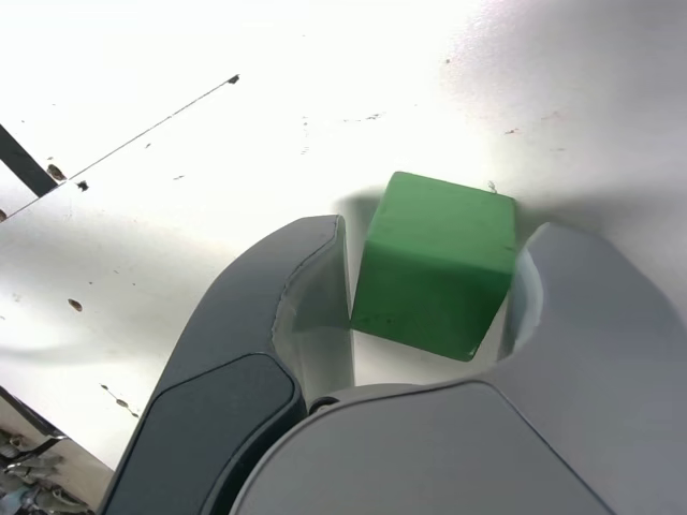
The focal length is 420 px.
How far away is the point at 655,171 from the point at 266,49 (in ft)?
0.391

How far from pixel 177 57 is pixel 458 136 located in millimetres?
96

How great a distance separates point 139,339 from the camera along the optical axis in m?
0.263

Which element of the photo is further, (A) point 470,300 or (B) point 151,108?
(B) point 151,108

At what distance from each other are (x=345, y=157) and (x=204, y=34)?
0.192 feet

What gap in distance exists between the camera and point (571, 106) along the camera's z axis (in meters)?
0.114

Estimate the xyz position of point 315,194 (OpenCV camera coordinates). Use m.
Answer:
(-0.009, -0.024, 0.156)

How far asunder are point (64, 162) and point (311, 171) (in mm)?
118

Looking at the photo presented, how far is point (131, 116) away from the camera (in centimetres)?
15.9

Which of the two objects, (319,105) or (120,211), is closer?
(319,105)

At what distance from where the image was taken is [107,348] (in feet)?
0.929

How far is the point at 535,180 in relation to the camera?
0.129 metres

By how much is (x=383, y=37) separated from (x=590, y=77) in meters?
0.056

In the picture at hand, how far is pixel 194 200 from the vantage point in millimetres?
176

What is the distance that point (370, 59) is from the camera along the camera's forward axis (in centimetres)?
12.1

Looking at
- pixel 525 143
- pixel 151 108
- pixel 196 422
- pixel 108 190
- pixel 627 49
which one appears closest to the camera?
pixel 196 422

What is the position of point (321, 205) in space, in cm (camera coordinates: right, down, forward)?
(-0.7, -2.0, 15.8)

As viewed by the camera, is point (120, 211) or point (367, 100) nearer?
point (367, 100)

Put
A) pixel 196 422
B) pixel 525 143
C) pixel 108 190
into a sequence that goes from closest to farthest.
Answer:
pixel 196 422, pixel 525 143, pixel 108 190

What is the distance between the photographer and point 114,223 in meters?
0.201

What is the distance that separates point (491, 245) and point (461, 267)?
0.041 feet

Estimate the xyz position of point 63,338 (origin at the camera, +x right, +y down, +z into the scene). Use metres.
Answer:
(-0.196, 0.057, 0.294)

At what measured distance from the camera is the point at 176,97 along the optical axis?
0.485 feet
